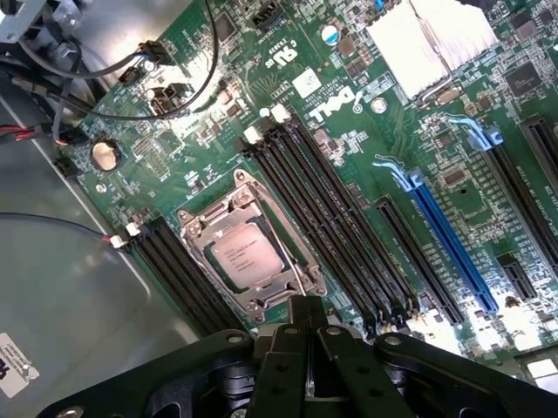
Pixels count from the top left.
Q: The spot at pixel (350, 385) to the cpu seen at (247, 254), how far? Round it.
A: 16cm
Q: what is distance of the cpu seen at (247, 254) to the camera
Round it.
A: 23cm
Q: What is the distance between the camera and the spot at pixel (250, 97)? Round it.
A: 21cm
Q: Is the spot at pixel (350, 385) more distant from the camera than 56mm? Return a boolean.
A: true
